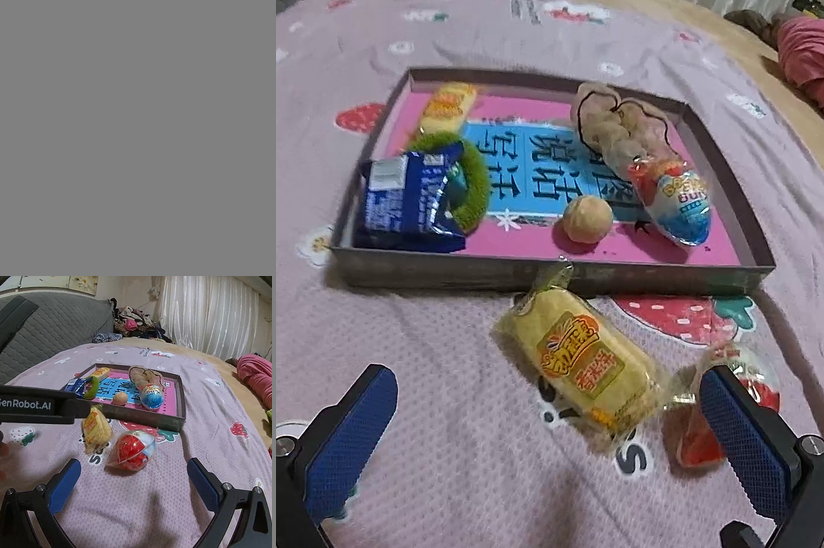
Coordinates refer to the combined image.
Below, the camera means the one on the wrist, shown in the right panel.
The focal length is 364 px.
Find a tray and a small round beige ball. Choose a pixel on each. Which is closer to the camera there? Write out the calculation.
Tray: at (463, 271), depth ~ 20.1 cm
Small round beige ball: at (587, 220), depth ~ 23.1 cm
Comparison: 20.1 < 23.1
Closer to the camera: tray
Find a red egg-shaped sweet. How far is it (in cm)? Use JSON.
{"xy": [700, 444], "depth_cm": 15.1}
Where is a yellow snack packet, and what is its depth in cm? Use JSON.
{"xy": [580, 359], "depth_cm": 17.1}
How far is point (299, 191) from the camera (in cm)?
22.9
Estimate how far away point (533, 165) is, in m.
0.288
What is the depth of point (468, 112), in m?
0.284
